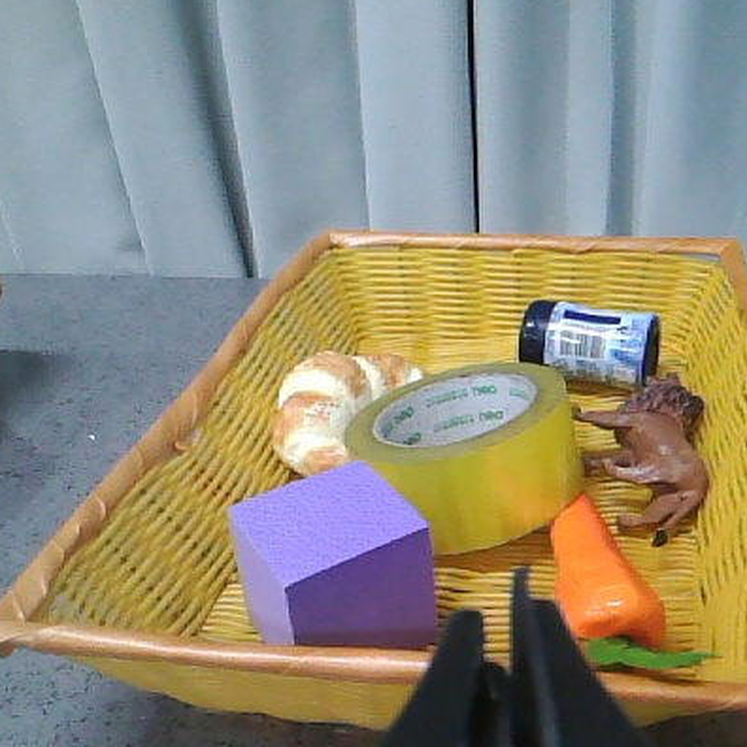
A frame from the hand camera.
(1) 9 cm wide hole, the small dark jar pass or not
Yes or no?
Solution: yes
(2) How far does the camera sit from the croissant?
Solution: 47.9 cm
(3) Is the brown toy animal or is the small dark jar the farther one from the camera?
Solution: the small dark jar
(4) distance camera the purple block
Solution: 33.9 cm
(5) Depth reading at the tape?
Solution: 39.8 cm
